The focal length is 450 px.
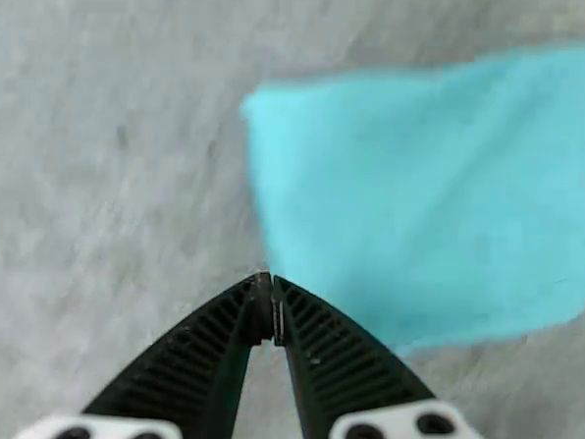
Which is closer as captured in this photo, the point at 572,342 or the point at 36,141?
the point at 36,141

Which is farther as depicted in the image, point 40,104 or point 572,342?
point 572,342

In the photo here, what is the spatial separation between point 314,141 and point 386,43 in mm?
59

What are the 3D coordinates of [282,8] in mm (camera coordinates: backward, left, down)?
(-209, 5, -99)

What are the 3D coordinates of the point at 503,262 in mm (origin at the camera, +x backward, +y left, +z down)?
(-248, -116, 24)

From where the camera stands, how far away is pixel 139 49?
20.4 centimetres

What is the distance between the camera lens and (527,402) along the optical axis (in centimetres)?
27.4

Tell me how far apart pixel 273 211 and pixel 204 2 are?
10.3 cm

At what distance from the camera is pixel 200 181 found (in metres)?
0.219

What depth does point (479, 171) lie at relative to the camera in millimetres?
234

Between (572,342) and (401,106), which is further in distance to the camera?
(572,342)

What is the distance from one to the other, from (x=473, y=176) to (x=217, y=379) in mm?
189

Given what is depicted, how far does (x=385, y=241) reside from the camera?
0.237 metres

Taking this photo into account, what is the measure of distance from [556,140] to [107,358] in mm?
260

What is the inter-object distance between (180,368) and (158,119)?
14.8cm

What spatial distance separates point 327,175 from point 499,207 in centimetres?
9.5

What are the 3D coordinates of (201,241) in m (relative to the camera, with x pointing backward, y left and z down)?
(-0.225, 0.046, 0.011)

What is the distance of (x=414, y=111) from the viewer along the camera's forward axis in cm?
22.3

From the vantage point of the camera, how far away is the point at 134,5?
0.200m

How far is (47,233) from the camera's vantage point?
215 millimetres

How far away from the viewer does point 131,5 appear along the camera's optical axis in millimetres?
200
